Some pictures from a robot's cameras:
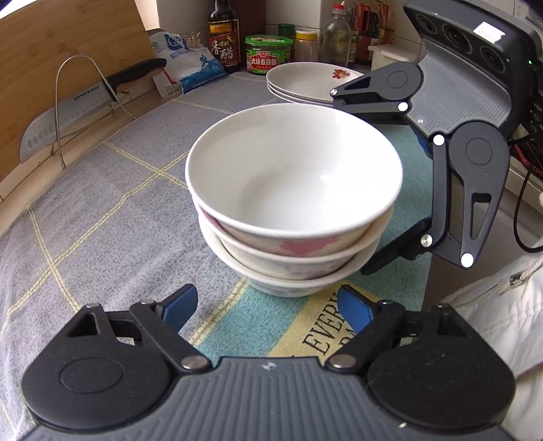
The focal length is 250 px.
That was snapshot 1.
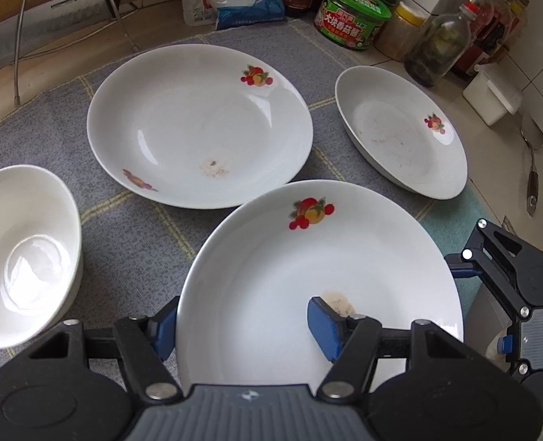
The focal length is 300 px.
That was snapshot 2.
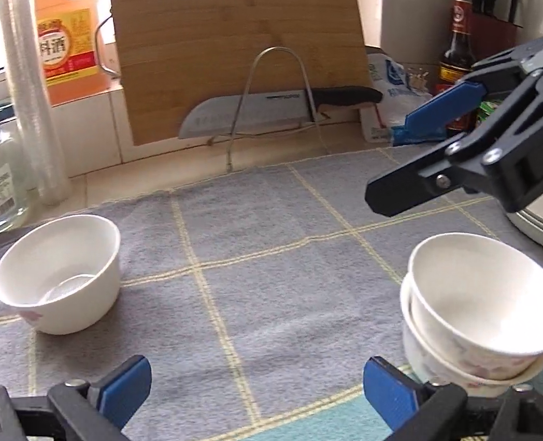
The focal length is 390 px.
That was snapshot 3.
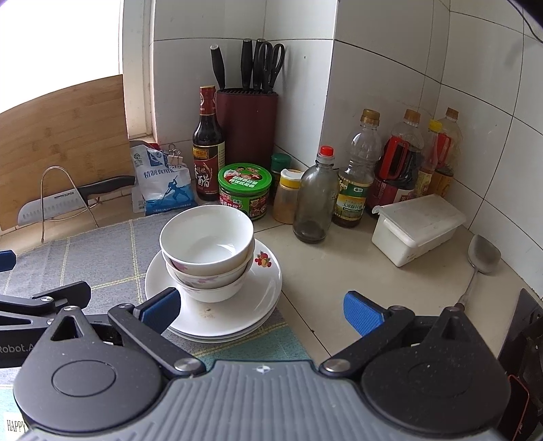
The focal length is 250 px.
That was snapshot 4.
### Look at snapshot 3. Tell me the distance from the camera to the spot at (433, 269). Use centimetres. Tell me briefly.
24.0 cm.

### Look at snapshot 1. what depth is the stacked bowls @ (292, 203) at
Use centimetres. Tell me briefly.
Maybe 16.1 cm.

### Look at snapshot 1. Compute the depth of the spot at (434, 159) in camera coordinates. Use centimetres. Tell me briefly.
About 12.6 cm.

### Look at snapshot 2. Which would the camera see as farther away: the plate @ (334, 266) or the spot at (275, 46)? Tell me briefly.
That would be the spot at (275, 46).

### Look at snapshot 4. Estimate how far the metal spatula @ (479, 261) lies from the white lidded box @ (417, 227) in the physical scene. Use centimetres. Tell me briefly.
Around 22.5 cm, point to point.

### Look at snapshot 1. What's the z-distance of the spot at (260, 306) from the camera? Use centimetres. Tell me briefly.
Estimated at 15.7 cm.

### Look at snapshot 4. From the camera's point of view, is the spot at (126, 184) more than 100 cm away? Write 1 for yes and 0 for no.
0

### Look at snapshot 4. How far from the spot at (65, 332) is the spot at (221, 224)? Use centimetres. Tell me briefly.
roughly 24.5 cm

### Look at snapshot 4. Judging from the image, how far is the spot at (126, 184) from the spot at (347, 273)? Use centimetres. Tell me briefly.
It comes to 44.2 cm.

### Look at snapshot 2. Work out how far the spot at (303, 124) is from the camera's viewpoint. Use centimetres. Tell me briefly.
It's 24.4 cm away.

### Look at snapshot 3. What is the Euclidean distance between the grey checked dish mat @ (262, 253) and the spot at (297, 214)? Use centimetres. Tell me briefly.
Close to 7.1 cm.

